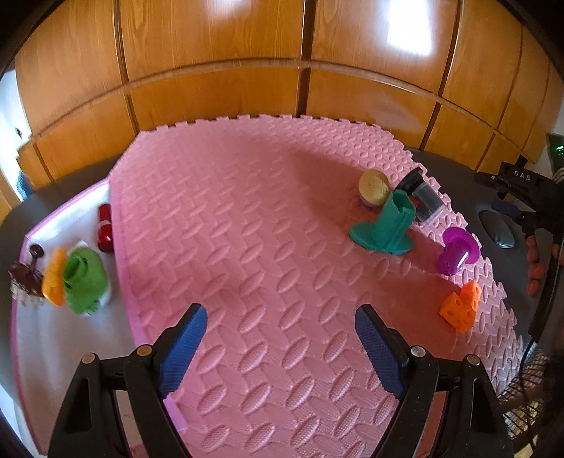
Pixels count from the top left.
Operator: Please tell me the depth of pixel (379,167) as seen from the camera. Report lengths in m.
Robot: 0.31 metres
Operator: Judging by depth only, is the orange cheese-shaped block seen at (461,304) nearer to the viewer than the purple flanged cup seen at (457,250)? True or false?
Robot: true
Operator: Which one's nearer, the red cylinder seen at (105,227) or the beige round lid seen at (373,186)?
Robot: the red cylinder
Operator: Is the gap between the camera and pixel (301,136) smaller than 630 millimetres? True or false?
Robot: true
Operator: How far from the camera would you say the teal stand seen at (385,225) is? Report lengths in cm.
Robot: 19 centimetres
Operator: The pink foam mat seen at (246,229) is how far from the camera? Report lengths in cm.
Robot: 22 centimetres
